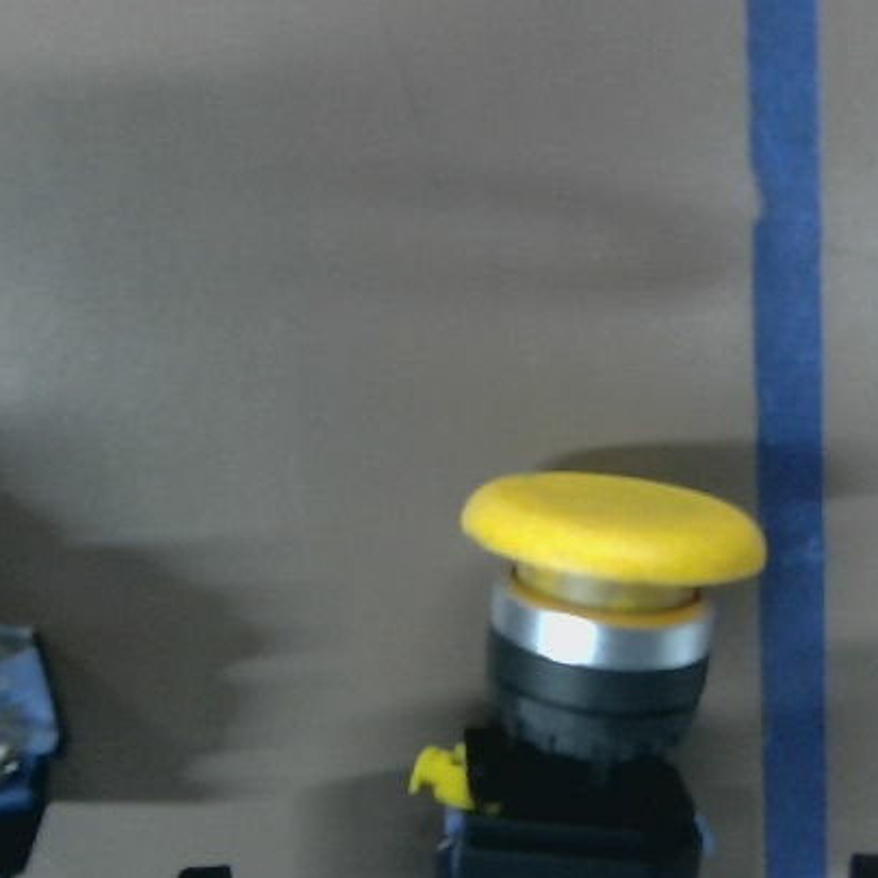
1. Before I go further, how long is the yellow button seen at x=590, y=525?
approx. 4.5 cm
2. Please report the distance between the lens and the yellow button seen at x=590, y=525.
approx. 14.2 cm
